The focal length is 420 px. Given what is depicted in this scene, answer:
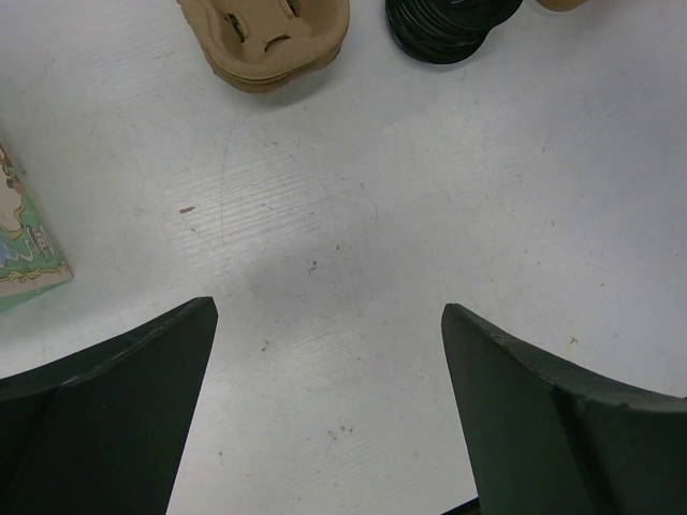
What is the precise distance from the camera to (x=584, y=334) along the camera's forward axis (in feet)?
1.338

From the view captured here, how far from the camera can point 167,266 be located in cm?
34.4

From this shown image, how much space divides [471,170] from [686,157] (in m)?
0.227

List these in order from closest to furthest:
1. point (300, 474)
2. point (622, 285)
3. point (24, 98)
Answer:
point (24, 98)
point (300, 474)
point (622, 285)

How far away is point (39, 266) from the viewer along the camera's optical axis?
0.290 m

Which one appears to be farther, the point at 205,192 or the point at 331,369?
the point at 331,369

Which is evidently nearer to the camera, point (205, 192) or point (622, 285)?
point (205, 192)

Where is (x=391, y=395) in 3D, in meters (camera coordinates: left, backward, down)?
(-0.045, -0.381, 0.120)

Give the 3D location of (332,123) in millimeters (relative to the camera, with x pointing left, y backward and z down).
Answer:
(8, -357, -117)

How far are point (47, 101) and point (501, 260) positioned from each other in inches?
15.72

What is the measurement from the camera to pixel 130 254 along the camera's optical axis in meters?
0.339

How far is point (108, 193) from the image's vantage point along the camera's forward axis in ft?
1.092

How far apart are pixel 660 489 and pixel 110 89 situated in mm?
389

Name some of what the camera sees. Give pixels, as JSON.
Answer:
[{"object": "brown cup carriers", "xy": [269, 44]}]

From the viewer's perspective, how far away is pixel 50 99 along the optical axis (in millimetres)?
321

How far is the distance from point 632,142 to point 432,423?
1.083 feet

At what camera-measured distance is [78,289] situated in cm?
33.4

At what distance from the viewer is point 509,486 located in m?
0.090
